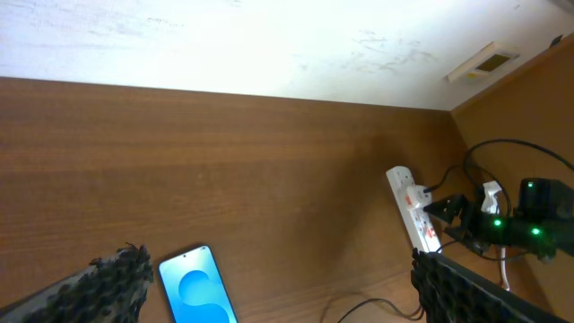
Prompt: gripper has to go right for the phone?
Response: no

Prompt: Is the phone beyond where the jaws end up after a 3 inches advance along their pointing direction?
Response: yes

